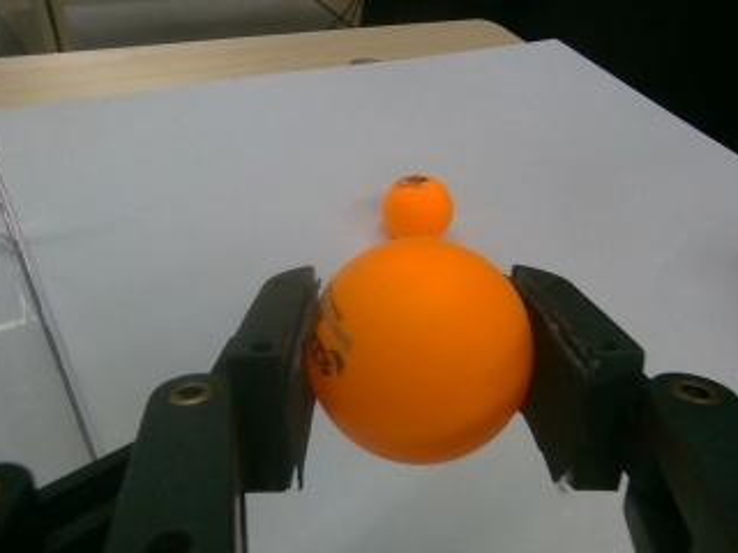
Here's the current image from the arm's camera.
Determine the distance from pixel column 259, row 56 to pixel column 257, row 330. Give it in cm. 43.3 cm
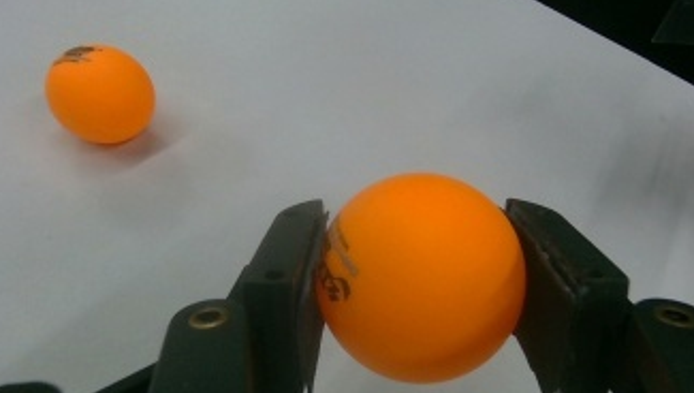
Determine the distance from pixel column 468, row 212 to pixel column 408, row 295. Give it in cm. 1.6 cm
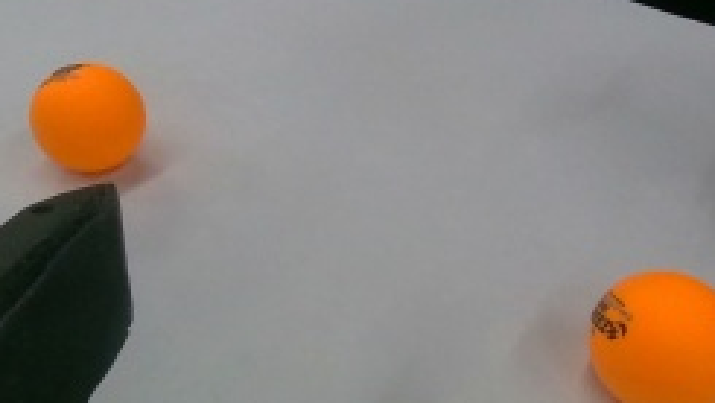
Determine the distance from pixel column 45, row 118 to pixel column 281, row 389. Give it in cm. 12.6 cm
